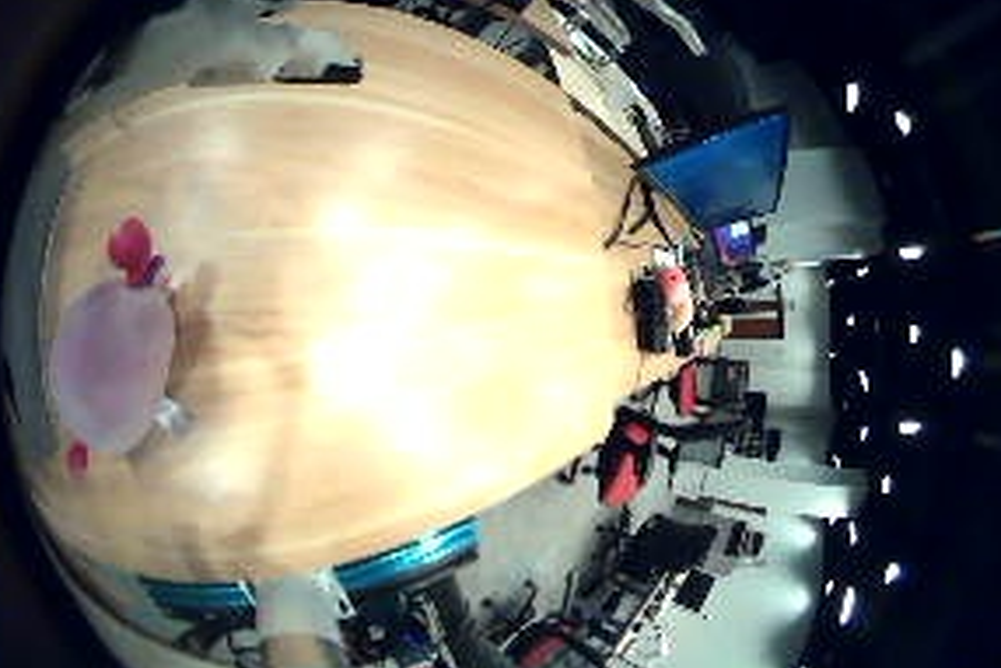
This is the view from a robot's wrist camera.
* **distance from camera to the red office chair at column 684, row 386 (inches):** 66.3
